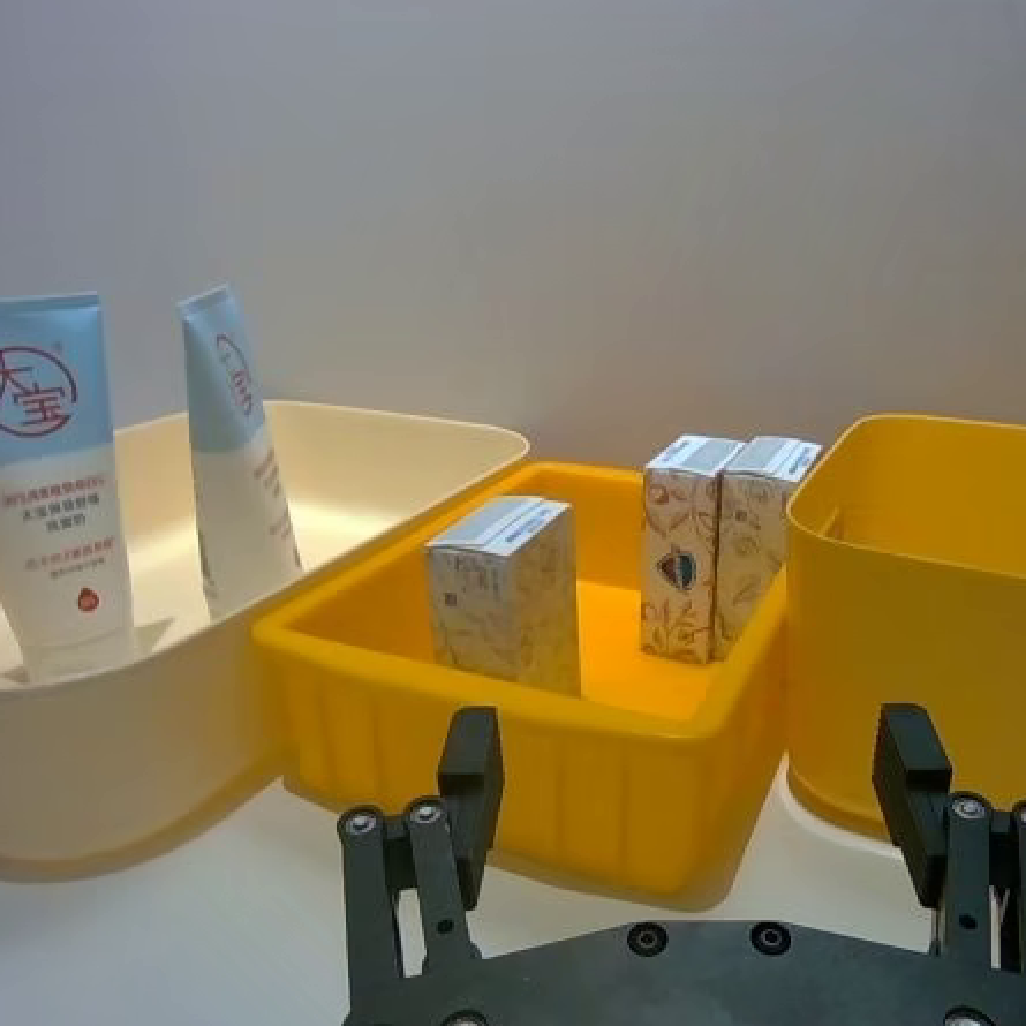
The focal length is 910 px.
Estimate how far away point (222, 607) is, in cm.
43.9
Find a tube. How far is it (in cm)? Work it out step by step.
Location: (245, 529)
Endpoints: (193, 458), (269, 440)
Apparent span = √((269 - 193)² + (458 - 440)²) = 78 px
Actual span ≈ 3.7 cm
Depth = focal length × actual span / apparent span = 910 × 3.7 / 78 = 43.2 cm
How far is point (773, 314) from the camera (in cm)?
48.3
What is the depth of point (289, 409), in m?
0.621
